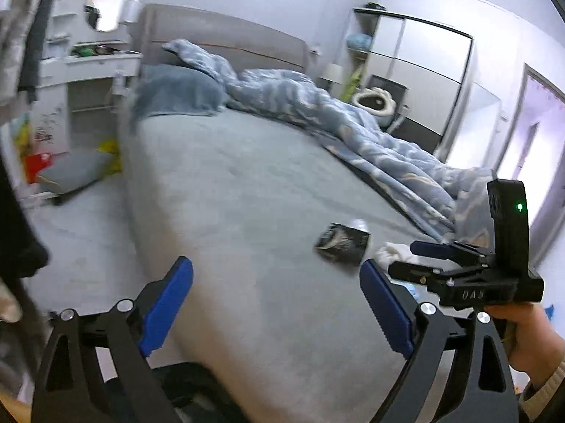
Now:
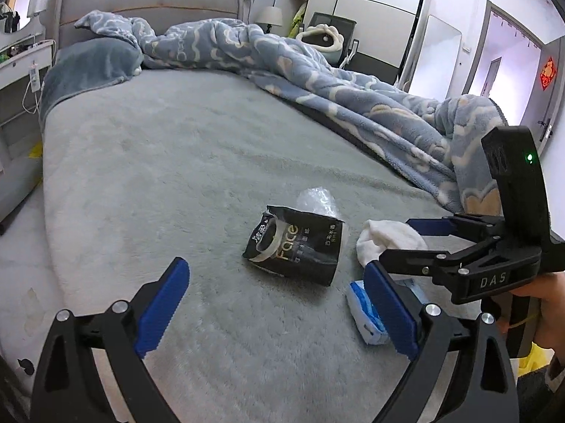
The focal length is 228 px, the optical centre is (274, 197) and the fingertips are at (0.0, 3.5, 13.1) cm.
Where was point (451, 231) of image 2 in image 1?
[449, 256]
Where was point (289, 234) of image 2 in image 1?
[343, 237]
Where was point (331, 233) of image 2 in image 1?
[363, 239]
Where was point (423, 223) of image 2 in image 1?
[427, 246]
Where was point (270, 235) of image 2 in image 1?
[332, 236]
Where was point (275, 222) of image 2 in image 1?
[337, 230]
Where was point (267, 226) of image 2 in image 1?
[332, 231]
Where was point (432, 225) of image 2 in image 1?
[434, 249]
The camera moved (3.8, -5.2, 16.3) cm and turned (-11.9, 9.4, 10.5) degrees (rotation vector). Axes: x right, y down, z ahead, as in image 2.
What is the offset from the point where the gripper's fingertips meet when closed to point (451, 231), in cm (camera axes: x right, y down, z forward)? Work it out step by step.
Match in image 1: (449, 256)
Lens distortion: too large to triangulate
Estimated depth ≈ 17.5 cm
Right of the camera ≈ 17.6 cm
Down from the camera ≈ 3.4 cm
From the fingertips = (right, down, depth) − fingertips = (17.6, 3.4, 17.5) − (0.0, 3.5, 13.1) = (17.6, -0.1, 4.4) cm
Would closing now pinch that exact spot? no
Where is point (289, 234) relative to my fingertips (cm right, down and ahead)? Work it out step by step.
Match in image 1: (343, 237)
Lens distortion: small
Without the rotation = (343, 237) rotated by (11.9, -9.4, -10.5) degrees = (305, 180)
Disparity in y = 180 − 234 = -54 px
Pixels from centre = 180 − 197 = -17 px
Depth = (focal length × move down − pixels from centre × move ahead) ÷ disparity = (228 × (-5.2) − (-17) × 16.3) ÷ (-54) = (-1185.6 − (-277.1)) ÷ (-54) = -908.5 ÷ (-54) = 16.8 cm
Right of the camera = (x − centre x) × depth ÷ focal length = (289 − 274) × 16.8 ÷ 228 = 1.1 cm
Down from the camera = (y − centre y) × depth ÷ focal length = (234 − 197) × 16.8 ÷ 228 = 2.7 cm
From the fingertips = (right, down, depth) − fingertips = (1.1, 2.7, 16.8) − (0.0, 3.5, 13.1) = (1.1, -0.8, 3.7) cm
Would closing now pinch that exact spot? no
